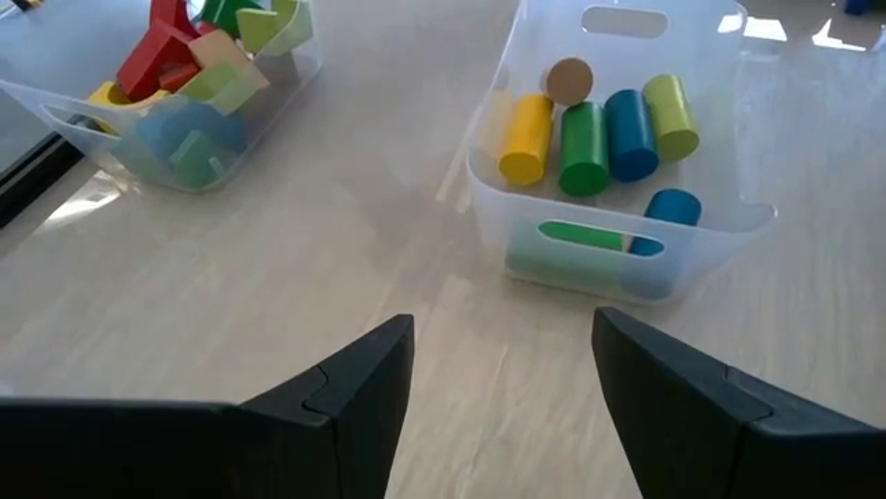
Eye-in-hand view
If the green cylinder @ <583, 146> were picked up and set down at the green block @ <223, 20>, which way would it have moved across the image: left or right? left
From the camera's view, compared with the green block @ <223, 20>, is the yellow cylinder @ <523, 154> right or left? right
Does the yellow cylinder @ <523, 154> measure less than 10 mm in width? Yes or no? no
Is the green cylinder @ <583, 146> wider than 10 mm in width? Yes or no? yes
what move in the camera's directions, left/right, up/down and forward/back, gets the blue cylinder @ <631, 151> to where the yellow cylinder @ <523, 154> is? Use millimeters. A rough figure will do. 67 mm to the left, 1 mm down and 5 mm forward
